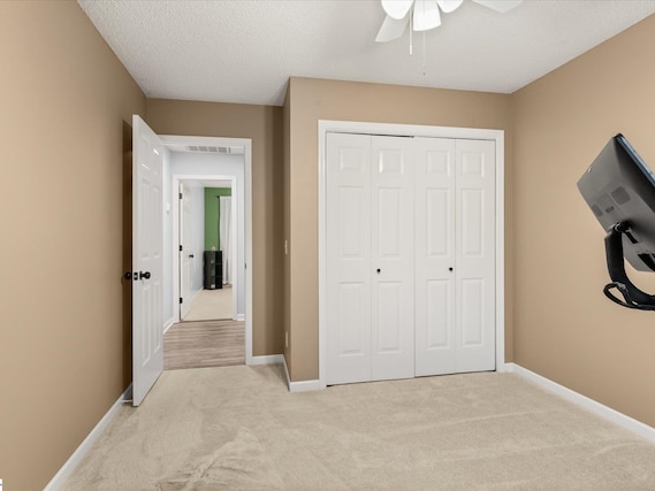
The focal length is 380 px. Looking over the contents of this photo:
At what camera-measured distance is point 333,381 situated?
315 centimetres

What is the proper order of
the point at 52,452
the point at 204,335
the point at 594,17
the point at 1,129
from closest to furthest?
the point at 1,129, the point at 52,452, the point at 594,17, the point at 204,335

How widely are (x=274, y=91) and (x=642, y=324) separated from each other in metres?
3.22

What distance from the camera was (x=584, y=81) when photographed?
8.76 feet

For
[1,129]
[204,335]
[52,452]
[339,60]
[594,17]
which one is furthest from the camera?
[204,335]

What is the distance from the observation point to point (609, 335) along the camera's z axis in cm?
252

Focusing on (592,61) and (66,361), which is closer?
(66,361)

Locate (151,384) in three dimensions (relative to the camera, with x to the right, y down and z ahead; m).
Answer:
(-1.42, 1.13, 3.09)

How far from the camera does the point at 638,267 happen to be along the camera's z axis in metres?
1.00

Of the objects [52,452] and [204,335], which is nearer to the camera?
[52,452]

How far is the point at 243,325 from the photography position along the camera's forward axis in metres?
5.30

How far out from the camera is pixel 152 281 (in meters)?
3.10

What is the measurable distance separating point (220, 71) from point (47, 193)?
1684mm

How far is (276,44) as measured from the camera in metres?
2.54

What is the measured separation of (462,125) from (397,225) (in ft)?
3.54

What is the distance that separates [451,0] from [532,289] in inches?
95.0

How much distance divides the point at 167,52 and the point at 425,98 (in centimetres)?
207

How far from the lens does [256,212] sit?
12.2ft

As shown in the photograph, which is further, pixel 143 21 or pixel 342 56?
pixel 342 56

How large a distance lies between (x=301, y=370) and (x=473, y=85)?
9.30 feet

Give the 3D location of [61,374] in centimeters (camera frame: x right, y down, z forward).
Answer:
(-133, 65, 192)

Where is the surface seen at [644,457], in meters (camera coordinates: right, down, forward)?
(1.75, 1.17, 2.06)

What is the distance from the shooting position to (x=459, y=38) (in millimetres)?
2483
